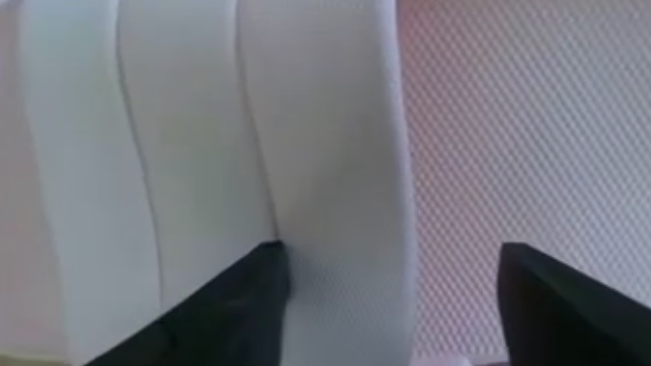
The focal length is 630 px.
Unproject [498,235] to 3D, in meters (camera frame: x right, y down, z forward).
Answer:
(0.036, 0.011, 0.133)

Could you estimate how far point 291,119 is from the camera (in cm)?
9.4

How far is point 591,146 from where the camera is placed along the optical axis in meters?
0.12

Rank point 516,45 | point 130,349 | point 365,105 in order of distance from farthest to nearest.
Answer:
point 516,45, point 365,105, point 130,349

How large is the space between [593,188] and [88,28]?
0.331 ft

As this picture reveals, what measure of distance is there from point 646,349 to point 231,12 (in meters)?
0.07

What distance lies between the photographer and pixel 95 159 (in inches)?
4.32

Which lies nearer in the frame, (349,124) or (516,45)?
(349,124)

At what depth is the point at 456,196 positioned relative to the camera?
0.426ft

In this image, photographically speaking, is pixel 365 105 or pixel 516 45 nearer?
pixel 365 105

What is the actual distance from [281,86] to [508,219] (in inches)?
2.48

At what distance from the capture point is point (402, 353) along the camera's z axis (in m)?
0.10

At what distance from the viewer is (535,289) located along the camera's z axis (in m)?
0.09

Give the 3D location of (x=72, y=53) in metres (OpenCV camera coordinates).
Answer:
(-0.042, -0.022, 0.104)

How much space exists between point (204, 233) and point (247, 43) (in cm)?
3.5

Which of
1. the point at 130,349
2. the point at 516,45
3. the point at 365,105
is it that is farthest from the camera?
the point at 516,45

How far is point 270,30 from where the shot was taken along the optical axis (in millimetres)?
91

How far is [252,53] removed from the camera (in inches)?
3.65

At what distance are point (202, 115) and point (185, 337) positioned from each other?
0.04 metres

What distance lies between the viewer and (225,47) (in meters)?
0.09

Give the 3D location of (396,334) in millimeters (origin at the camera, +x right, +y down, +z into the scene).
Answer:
(11, 23, 97)

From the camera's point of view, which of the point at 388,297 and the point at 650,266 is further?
the point at 650,266

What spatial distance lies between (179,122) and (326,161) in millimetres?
26
